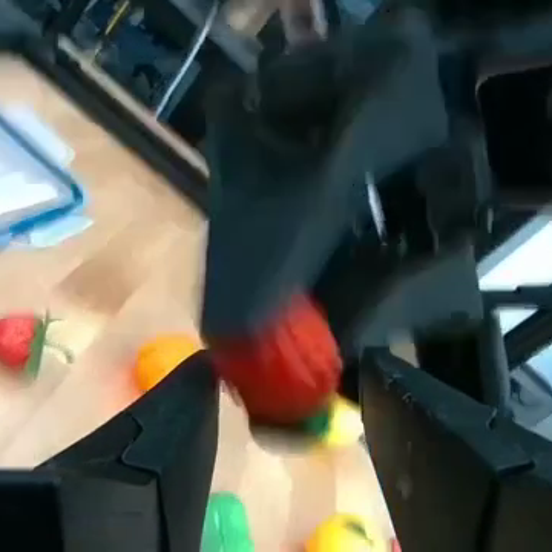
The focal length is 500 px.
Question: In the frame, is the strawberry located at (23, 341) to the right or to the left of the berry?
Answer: left

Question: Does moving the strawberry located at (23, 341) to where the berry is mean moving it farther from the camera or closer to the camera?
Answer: closer

